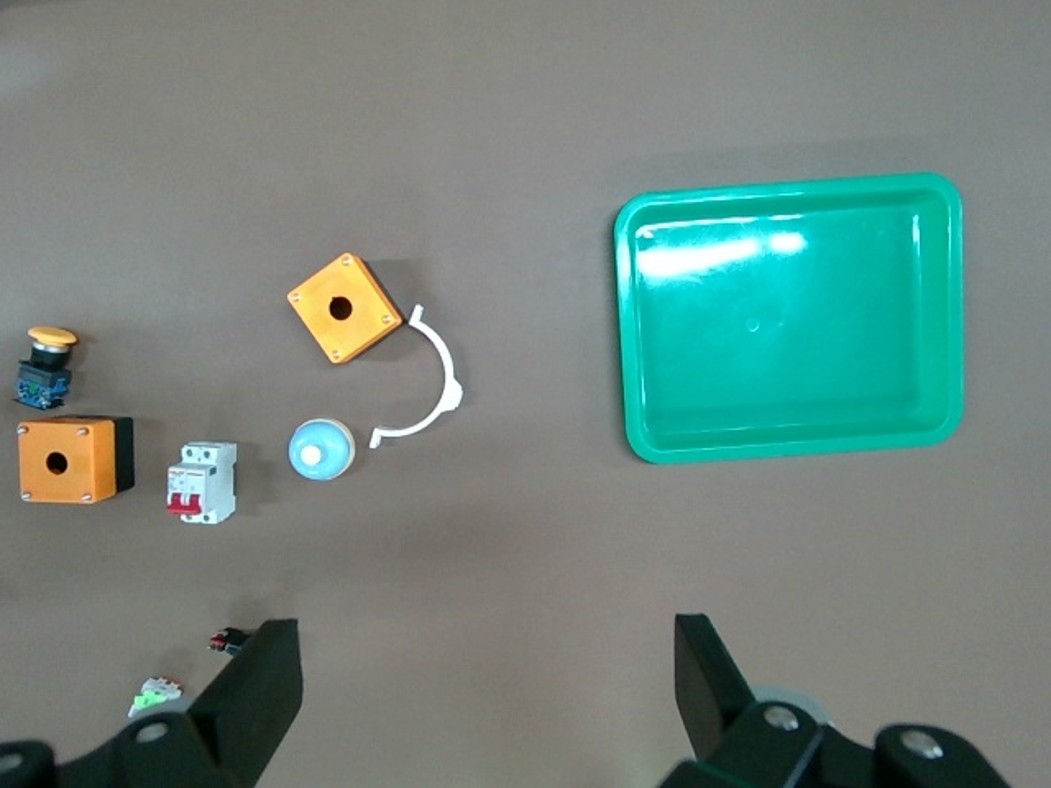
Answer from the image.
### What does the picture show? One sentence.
A gripper's black fingers are over a grey surface holding a green tray, two yellow-orange boxes with black bases, a push button, a white circuit breaker, a round blue and white object, a curved white piece and a couple of small parts.

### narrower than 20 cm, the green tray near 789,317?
No

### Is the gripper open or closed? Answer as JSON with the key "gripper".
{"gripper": "open"}

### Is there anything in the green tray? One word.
No

